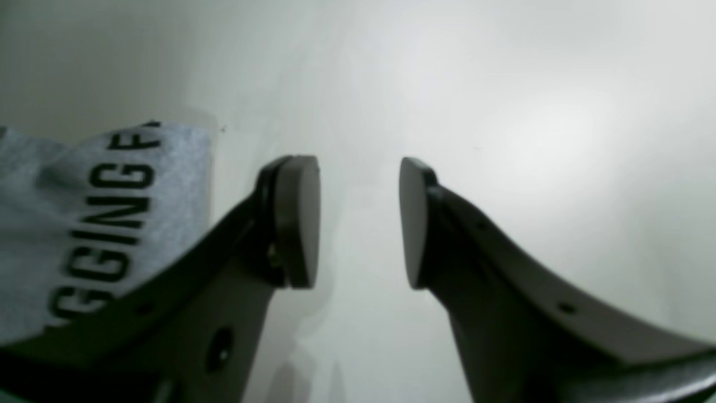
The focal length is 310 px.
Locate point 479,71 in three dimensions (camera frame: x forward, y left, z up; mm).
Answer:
(286, -112, 121)

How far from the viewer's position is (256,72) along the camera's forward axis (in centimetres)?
27.9

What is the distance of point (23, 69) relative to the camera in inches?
10.79

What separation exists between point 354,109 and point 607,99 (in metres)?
0.24

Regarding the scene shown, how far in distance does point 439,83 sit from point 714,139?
0.26 m

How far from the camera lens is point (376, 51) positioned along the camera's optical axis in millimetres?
288

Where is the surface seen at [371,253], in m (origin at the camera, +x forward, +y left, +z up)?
(0.245, -0.009, -0.041)

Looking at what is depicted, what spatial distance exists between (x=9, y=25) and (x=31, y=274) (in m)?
0.25

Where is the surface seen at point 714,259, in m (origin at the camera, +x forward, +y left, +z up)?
(0.252, -0.299, -0.049)

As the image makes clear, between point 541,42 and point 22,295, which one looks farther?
point 541,42

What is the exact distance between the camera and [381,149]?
10.48 inches

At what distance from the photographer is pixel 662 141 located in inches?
10.79

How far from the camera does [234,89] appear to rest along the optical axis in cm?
27.5

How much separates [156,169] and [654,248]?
40.8 centimetres

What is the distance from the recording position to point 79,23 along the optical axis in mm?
286

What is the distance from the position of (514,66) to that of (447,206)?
267mm

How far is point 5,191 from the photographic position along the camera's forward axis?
22.8cm

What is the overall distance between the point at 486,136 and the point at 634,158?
0.437ft

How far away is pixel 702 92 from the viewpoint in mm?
286
